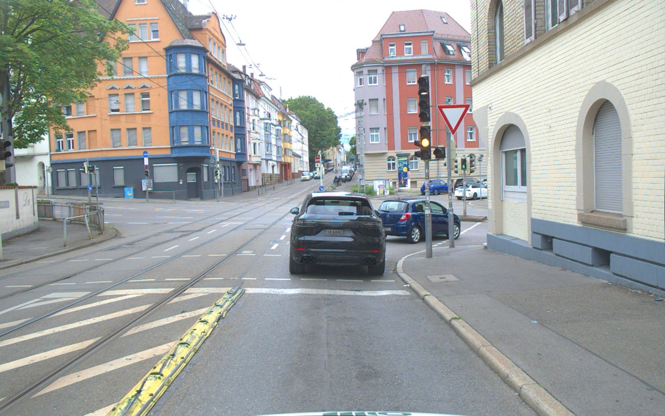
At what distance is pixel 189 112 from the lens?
54677 millimetres

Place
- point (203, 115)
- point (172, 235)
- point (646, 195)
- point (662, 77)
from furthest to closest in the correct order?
point (203, 115)
point (172, 235)
point (646, 195)
point (662, 77)

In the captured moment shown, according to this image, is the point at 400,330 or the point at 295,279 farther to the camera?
the point at 295,279

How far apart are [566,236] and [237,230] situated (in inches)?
622

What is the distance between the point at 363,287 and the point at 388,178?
58.5 meters

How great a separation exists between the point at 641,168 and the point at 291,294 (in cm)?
559

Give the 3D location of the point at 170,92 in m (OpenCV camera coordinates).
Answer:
(-16.57, -10.54, 55.34)

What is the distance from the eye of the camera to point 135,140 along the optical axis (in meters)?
56.2

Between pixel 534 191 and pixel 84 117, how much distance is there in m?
54.7

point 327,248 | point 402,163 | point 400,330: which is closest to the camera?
point 400,330

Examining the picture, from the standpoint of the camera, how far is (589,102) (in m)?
9.35

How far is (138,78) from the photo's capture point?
55592 millimetres

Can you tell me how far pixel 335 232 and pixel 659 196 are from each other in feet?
17.7

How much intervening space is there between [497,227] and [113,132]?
1969 inches

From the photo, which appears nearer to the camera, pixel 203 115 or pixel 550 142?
pixel 550 142

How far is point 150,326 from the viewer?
6948mm

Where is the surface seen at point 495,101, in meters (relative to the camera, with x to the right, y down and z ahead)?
(4.03, -2.52, 14.32)

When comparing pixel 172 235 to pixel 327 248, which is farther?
pixel 172 235

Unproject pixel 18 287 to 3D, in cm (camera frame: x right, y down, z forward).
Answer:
(-611, 151, 1069)

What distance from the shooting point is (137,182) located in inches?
2209

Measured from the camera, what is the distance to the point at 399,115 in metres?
67.8

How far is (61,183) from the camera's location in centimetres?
5879

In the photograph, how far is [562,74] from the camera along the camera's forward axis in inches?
407
